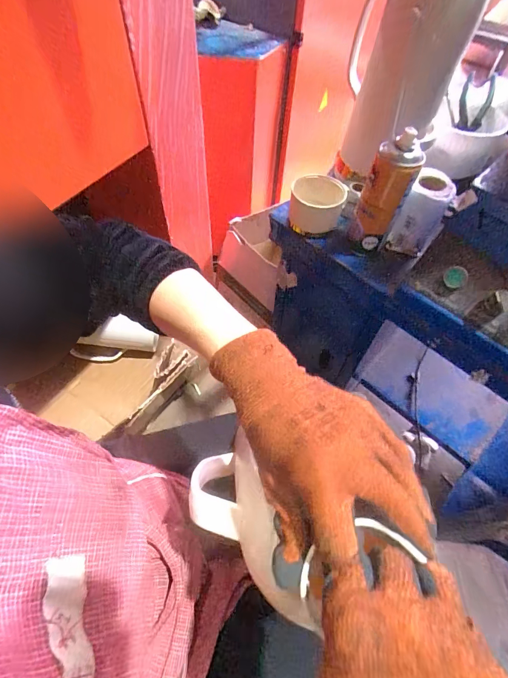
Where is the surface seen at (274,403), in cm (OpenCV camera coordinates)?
(1.1, 3.6, 19.7)

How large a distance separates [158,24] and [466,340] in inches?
27.36

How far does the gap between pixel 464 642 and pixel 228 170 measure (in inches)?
49.84

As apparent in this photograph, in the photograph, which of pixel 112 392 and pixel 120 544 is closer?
pixel 120 544

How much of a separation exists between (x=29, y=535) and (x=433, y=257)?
1.724 feet

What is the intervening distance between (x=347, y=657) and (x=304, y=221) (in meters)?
0.619

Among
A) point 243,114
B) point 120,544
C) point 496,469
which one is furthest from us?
point 243,114

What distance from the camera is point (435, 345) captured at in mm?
533

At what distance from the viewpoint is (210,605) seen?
390mm

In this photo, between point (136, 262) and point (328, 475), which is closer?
point (328, 475)

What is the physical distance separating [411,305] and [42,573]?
1.689 feet

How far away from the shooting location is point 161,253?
0.927 feet

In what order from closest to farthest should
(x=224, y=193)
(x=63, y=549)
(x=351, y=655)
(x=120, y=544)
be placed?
1. (x=351, y=655)
2. (x=63, y=549)
3. (x=120, y=544)
4. (x=224, y=193)

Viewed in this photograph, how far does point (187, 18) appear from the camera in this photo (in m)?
0.613

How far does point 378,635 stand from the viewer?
0.135 m

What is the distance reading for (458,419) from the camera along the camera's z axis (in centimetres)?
96.1

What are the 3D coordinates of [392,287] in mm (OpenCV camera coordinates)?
(214, -79, 539)

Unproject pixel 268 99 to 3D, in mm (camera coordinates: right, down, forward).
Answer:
(40, -666, 969)

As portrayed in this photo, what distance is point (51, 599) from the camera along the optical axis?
0.194 metres

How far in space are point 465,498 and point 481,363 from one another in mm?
545

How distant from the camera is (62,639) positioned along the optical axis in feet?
0.616

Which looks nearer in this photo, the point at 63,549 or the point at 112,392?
the point at 63,549

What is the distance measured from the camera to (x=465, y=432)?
0.942 meters
